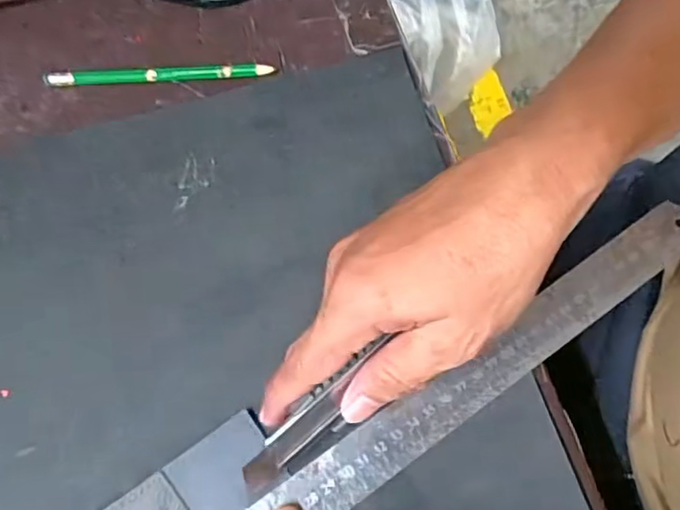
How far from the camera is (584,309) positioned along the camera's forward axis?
0.324m

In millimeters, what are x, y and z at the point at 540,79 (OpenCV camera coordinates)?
(414, -363, 1293)

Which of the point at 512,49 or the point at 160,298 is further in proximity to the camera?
the point at 512,49

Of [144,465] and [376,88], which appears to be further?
[376,88]

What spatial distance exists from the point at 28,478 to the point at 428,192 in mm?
233

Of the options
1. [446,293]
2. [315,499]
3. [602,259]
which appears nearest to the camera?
[446,293]

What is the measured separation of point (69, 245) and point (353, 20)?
220 mm

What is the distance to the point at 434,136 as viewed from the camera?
14.80 inches

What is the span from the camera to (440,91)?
1.152 meters

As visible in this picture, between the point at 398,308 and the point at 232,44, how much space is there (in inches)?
9.32

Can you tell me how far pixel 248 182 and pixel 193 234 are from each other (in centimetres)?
4.2

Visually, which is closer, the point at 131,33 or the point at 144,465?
the point at 144,465

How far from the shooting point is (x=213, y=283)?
34.6 centimetres

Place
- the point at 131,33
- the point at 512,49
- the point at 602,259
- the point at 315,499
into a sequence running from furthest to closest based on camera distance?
the point at 512,49 > the point at 131,33 > the point at 602,259 > the point at 315,499

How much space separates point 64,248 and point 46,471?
0.116 meters

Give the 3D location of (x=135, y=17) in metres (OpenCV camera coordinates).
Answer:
(-0.132, -0.154, 0.419)

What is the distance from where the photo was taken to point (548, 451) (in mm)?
307

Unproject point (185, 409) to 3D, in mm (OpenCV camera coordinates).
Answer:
(-76, 76, 320)

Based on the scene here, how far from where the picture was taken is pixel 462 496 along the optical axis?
300 mm

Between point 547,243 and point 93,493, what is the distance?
23.4 centimetres

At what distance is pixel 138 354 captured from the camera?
334 mm

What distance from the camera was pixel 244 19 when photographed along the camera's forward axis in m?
0.410

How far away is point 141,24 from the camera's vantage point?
1.366 feet
